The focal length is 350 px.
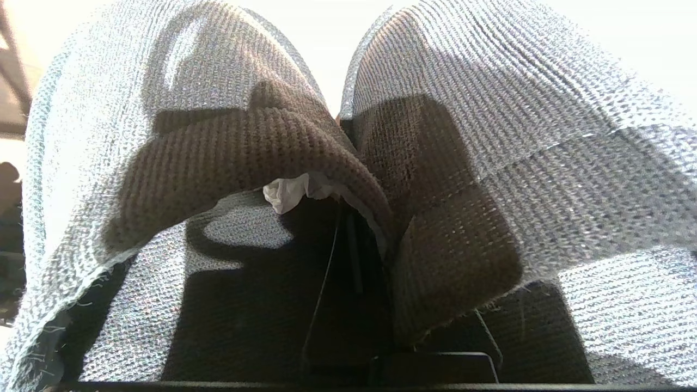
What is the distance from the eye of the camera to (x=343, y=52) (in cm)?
38.0
